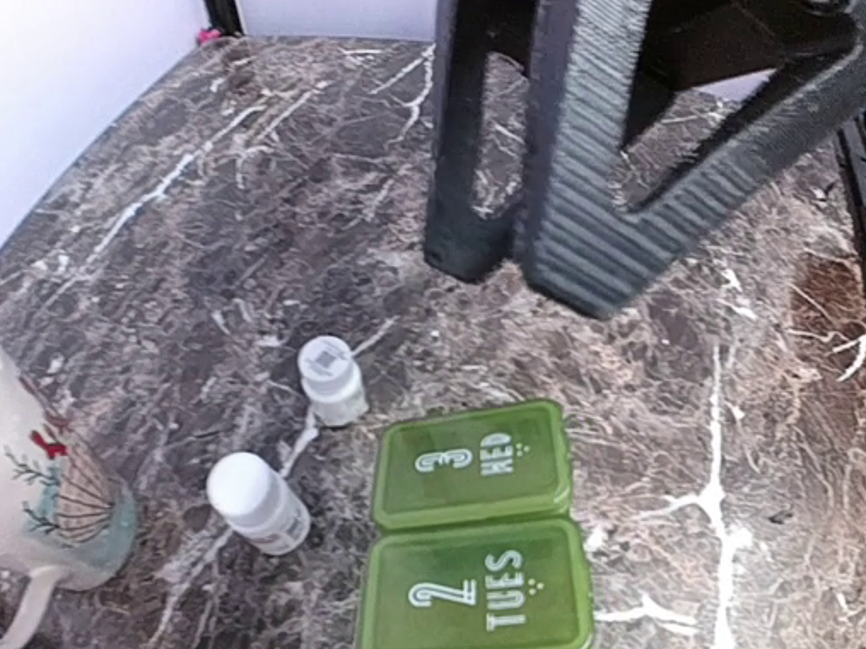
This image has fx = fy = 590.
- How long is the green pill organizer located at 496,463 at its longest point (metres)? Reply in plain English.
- The actual length of the green pill organizer located at 496,463 is close to 0.039 m.
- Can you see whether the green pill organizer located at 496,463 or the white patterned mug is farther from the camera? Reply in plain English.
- In terms of distance to the camera, between the green pill organizer located at 496,463 and the white patterned mug the larger belongs to the white patterned mug.
